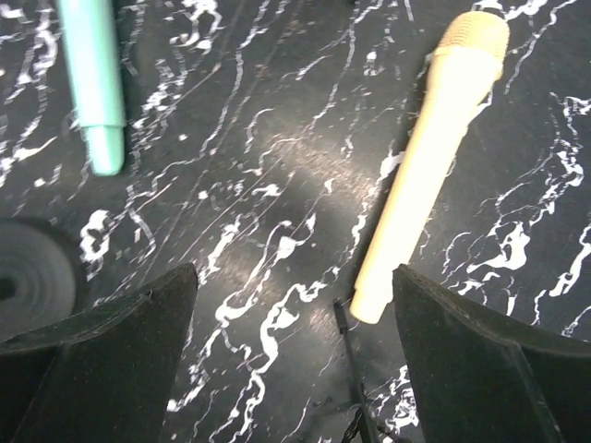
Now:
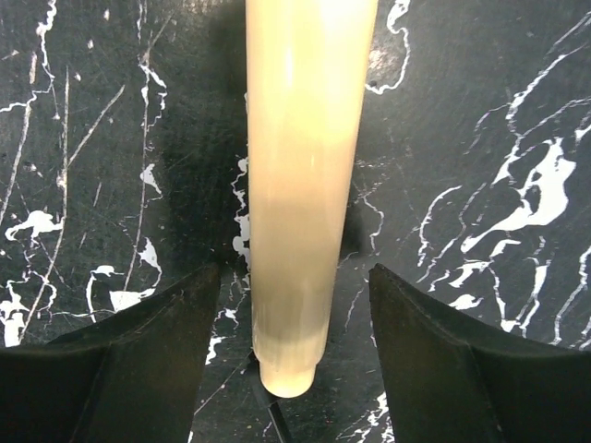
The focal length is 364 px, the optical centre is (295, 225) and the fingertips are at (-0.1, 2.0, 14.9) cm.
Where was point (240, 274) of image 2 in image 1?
[350, 247]
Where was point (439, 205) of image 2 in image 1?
[458, 240]
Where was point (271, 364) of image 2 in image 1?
[365, 291]
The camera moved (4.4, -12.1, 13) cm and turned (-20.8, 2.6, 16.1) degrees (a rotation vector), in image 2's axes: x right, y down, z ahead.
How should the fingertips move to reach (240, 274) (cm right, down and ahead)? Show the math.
Same point in image 1: (350, 247)
Lens distortion: small
Corrected for the turn = (350, 247) rotated by (20.8, -2.6, -16.1) degrees = (321, 98)
Shift in y = 98 − 274 = -176 px
Pixels from centre = 98 − 225 = -127 px
Depth = (focal length × move down − pixels from centre × move ahead) / shift = (364 × (-12.1) − (-127) × 13) / (-176) = (-4404.4 − (-1651)) / (-176) = -2753.4 / (-176) = 15.6 cm
Right of the camera = (x − centre x) × depth / focal length = (240 − 295) × 15.6 / 364 = -2.4 cm
Down from the camera = (y − centre y) × depth / focal length = (274 − 225) × 15.6 / 364 = 2.1 cm
Offset = (right, down, depth) − fingertips = (-2.4, 2.1, 15.6) − (-0.1, 2.0, 14.9) = (-2.3, 0.1, 0.7) cm
Between the fingers? maybe
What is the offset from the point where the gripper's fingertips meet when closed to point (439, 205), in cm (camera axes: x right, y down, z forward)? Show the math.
Same point in image 1: (458, 240)
Lens distortion: small
Corrected for the turn = (458, 240) rotated by (20.8, -2.6, -16.1) degrees = (428, 59)
Shift in y = 59 − 205 = -146 px
Pixels from centre = 59 − 225 = -166 px
Depth = (focal length × move down − pixels from centre × move ahead) / shift = (364 × (-12.1) − (-166) × 13) / (-146) = (-4404.4 − (-2158)) / (-146) = -2246.4 / (-146) = 15.4 cm
Right of the camera = (x − centre x) × depth / focal length = (439 − 295) × 15.4 / 364 = 6.1 cm
Down from the camera = (y − centre y) × depth / focal length = (205 − 225) × 15.4 / 364 = -0.8 cm
Offset = (right, down, depth) − fingertips = (6.1, -0.8, 15.4) − (-0.1, 2.0, 14.9) = (6.2, -2.8, 0.5) cm
Between the fingers? no
